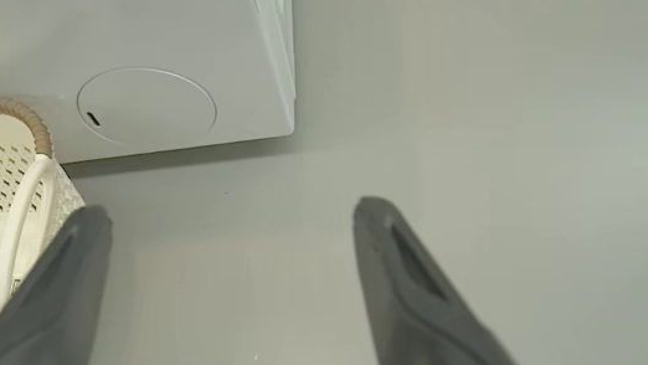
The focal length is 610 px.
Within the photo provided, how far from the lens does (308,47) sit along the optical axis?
0.585 m

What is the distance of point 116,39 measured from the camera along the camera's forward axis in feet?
1.277

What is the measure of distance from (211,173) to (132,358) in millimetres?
165

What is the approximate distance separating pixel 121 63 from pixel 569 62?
37.1cm

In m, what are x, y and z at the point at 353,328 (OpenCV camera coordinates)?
(0.020, 0.103, 0.454)

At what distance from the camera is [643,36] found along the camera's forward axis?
21.53 inches

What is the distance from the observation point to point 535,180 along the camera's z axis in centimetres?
49.3

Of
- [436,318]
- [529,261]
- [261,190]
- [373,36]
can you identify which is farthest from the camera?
[373,36]

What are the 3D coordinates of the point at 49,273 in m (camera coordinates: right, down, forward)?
(-0.040, 0.013, 0.085)

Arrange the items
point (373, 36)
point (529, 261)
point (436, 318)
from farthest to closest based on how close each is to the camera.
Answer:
point (373, 36) → point (529, 261) → point (436, 318)

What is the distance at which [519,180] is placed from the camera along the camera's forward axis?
0.494m

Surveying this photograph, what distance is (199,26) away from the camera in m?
0.387

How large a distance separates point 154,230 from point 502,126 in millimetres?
299

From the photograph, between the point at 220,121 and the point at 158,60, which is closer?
the point at 158,60

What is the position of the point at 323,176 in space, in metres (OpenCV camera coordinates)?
(-0.001, -0.005, 0.516)

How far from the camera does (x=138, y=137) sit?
495 millimetres

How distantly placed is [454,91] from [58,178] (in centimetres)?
33.4

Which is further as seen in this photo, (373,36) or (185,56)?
(373,36)

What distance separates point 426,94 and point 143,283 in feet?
0.942

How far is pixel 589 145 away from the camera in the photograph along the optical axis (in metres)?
0.503

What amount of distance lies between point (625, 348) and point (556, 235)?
84mm

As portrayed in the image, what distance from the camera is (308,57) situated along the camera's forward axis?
581 millimetres
